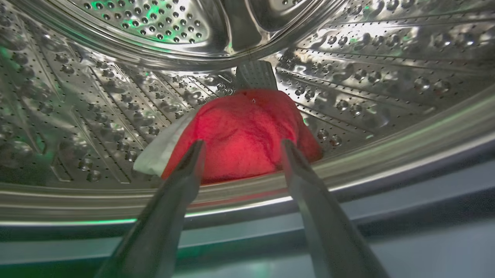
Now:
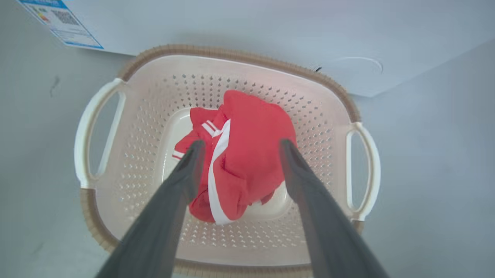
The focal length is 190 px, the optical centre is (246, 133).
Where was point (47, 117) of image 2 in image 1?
out of view
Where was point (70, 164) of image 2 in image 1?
out of view
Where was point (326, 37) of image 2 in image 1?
out of view
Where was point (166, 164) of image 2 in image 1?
out of view
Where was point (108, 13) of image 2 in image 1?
out of view
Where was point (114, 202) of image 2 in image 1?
out of view
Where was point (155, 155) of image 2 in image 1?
out of view
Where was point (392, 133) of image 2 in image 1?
out of view
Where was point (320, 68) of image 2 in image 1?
out of view
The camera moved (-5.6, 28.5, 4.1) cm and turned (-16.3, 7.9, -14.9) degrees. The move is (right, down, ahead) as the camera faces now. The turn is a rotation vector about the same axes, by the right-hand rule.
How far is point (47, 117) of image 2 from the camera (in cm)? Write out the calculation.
In image 1: out of view, so can't triangulate
Depth: about 33.4 cm
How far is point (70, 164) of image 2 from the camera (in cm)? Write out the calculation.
In image 1: out of view, so can't triangulate
Depth: about 32.3 cm
